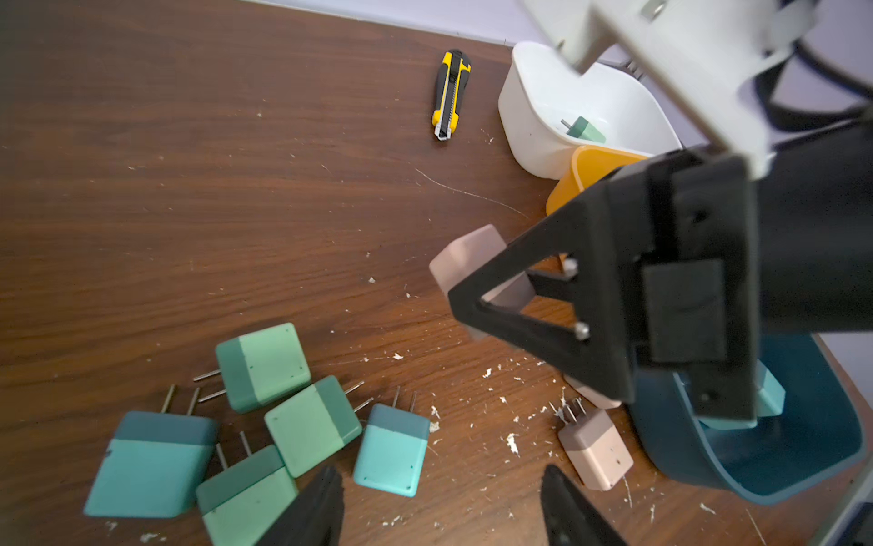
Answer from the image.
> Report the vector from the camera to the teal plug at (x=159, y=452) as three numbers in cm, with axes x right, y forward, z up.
(-14.5, 15.9, -7.5)
